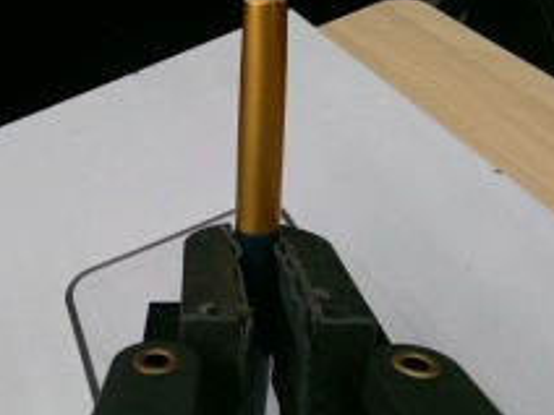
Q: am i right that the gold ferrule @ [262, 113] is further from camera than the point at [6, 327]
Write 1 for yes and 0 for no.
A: 0
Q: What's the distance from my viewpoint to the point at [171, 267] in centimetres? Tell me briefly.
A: Depth: 15.1 centimeters.
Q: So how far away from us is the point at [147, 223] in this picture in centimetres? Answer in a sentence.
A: The camera is 29.3 centimeters from the point at [147, 223].
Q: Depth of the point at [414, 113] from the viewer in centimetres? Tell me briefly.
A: Depth: 33.7 centimeters.
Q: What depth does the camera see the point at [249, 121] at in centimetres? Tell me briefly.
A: Roughly 9.1 centimeters from the viewpoint.
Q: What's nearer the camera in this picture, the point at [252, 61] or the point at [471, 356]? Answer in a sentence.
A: The point at [252, 61] is closest.
